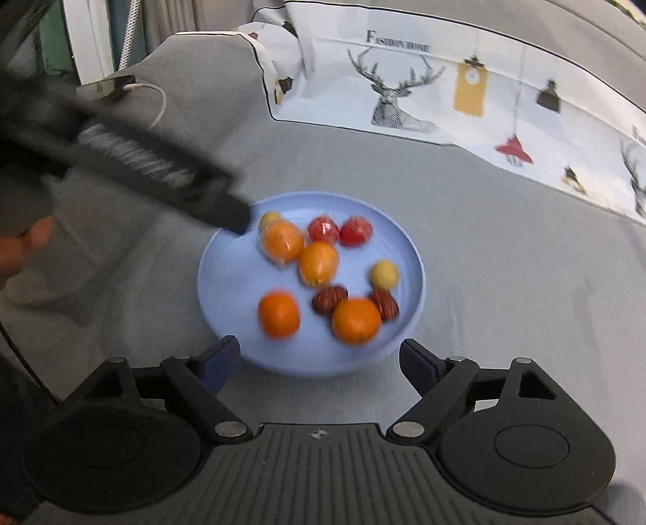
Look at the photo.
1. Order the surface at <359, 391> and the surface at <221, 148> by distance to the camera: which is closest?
The surface at <359, 391>
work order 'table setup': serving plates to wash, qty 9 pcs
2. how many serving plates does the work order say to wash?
the work order says to wash 9 pcs.
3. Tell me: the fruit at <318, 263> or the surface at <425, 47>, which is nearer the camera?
The fruit at <318, 263>
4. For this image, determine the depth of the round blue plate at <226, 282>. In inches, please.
10.6 inches
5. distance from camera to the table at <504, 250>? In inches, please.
12.0 inches
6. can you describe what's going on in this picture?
a plate of small orange, red, yellowish and brown fruits sits on a grey cloth, with a black gripper in the foreground. behind the plate there's a white strip of fabric printed with deer and hanging lamps. part of another dark device and someone's fingers show on the left.
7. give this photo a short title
plate of small fruits before a gripper
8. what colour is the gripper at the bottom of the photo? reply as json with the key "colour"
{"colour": "black"}
